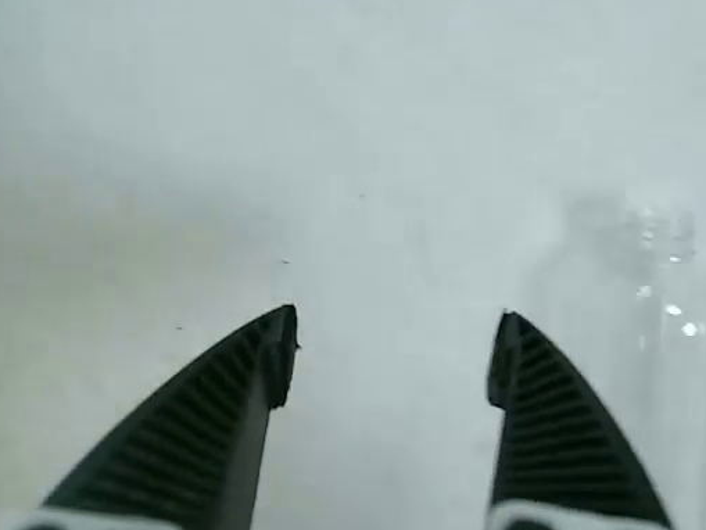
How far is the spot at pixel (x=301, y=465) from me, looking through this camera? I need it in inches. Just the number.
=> 9.2
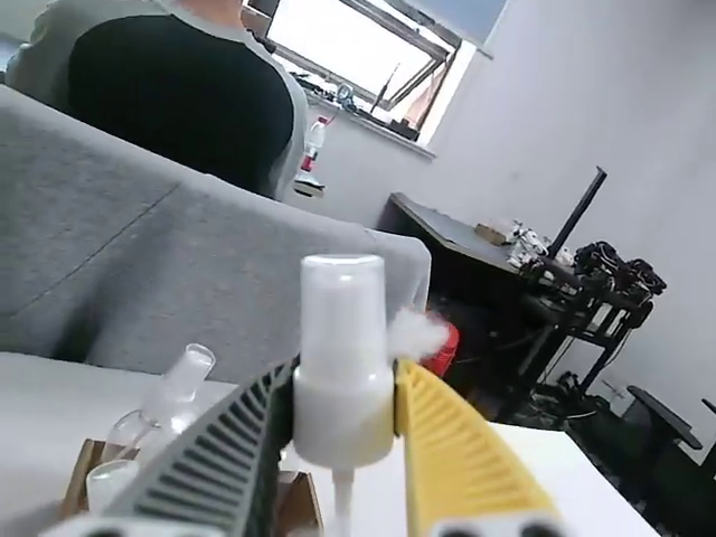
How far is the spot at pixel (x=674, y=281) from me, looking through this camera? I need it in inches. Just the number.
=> 83.3
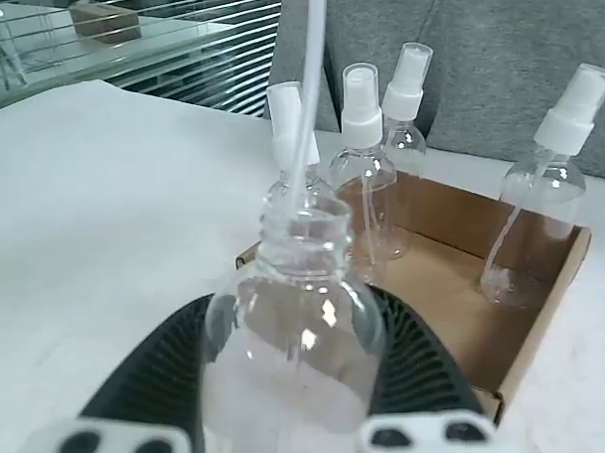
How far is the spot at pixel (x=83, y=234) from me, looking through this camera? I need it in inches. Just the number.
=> 14.3
